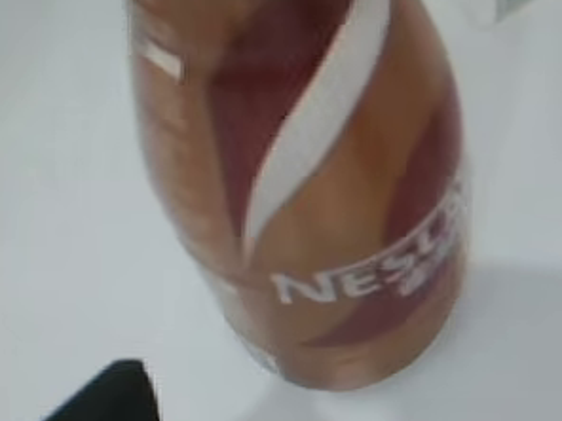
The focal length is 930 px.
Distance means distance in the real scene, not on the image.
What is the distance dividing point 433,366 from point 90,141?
134mm

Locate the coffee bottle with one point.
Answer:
[297,118]

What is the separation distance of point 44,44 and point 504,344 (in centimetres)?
18.8

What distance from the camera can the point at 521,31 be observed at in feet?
0.930

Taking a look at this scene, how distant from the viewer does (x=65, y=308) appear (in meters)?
0.276

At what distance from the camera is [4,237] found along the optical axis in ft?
0.964

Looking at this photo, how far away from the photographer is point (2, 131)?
31.5 centimetres

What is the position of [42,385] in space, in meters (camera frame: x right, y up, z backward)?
(-0.064, -0.048, -0.265)

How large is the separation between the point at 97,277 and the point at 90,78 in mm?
74

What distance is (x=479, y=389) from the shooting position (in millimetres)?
231

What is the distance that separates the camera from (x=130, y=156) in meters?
0.298

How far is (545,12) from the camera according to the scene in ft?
0.935

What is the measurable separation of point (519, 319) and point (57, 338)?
0.128 meters

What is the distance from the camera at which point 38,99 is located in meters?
0.318

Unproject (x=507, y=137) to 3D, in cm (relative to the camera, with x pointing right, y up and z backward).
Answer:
(6.6, 2.1, -26.6)
